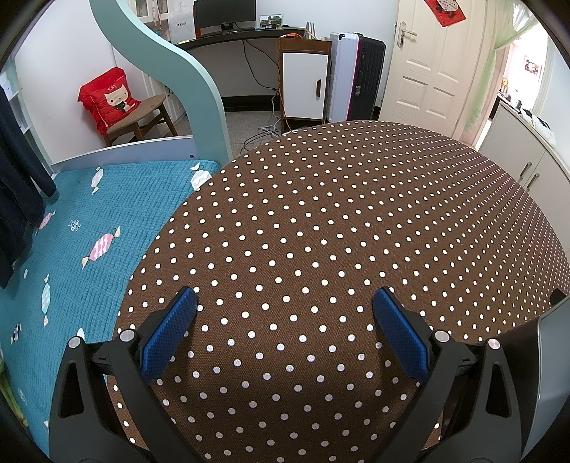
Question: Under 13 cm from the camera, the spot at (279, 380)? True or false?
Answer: True.

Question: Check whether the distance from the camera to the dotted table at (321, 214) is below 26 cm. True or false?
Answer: True.

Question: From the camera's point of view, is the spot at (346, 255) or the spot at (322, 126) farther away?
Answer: The spot at (322, 126).

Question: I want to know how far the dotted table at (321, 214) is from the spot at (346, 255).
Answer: 3.6 cm.

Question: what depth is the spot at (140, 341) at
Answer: 6.2 cm.

